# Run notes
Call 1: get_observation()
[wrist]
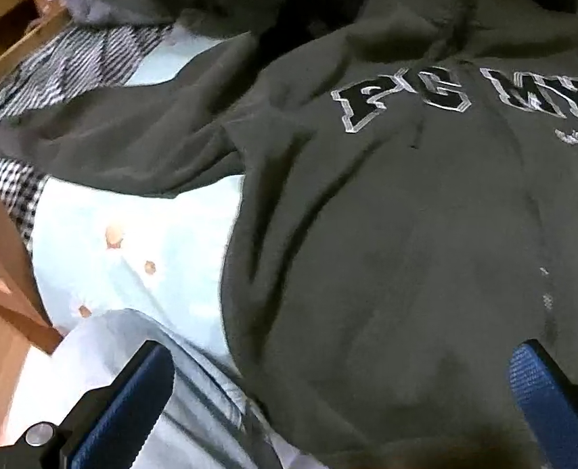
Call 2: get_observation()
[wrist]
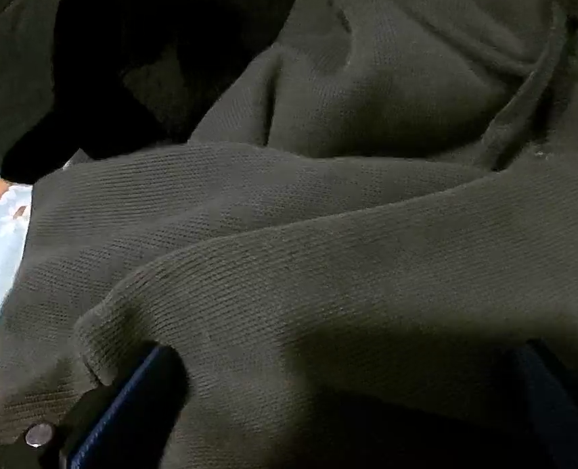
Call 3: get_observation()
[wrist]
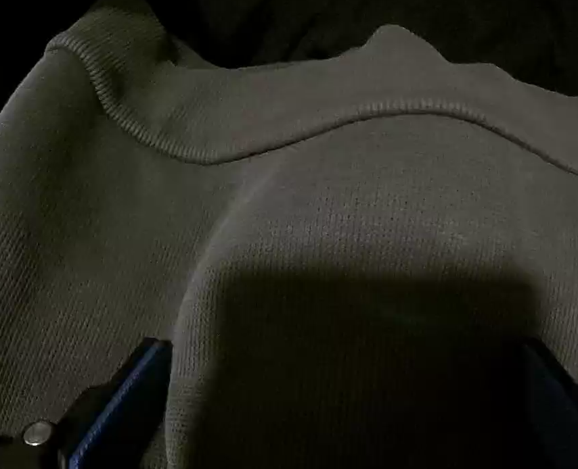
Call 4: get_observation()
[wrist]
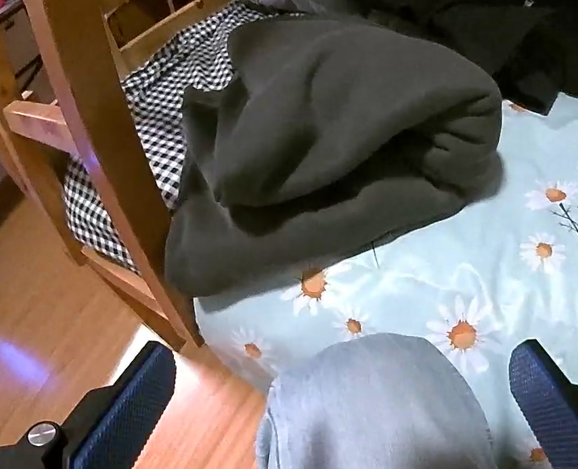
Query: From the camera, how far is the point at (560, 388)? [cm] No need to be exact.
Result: Approx. 8 cm
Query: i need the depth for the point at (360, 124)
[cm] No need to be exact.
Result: Approx. 28 cm
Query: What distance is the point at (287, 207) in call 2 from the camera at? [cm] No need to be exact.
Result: Approx. 12 cm
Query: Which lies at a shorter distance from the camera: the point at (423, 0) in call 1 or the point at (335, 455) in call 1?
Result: The point at (335, 455) in call 1
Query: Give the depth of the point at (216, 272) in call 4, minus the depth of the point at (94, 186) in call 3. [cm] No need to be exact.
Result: 21 cm
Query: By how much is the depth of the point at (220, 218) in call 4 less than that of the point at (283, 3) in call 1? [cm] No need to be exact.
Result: 12 cm
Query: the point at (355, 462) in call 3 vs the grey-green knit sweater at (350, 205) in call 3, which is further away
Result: The grey-green knit sweater at (350, 205) in call 3
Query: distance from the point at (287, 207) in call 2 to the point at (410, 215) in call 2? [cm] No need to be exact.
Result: Approx. 4 cm
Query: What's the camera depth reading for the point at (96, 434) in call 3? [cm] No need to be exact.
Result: Approx. 8 cm
